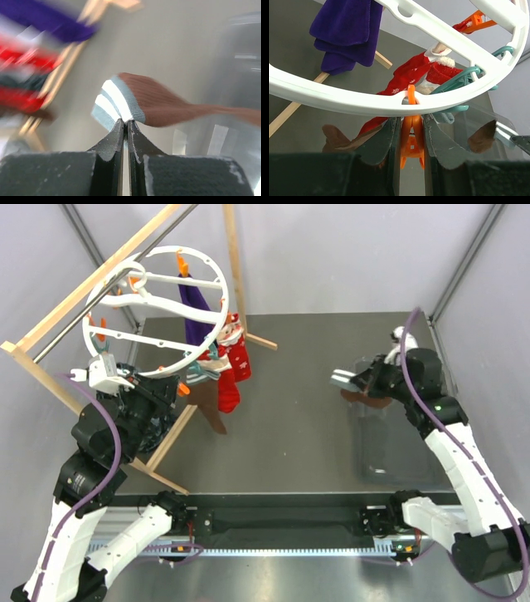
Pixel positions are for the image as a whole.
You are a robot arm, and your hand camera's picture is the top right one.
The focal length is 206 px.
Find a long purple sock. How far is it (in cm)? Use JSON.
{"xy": [348, 22], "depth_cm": 37.6}
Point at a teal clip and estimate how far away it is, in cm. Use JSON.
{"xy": [461, 77], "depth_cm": 15.0}
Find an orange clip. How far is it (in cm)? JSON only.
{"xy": [413, 146], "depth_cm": 13.3}
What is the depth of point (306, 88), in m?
0.09
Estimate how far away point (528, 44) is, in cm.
93.7
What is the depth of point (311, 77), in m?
0.54
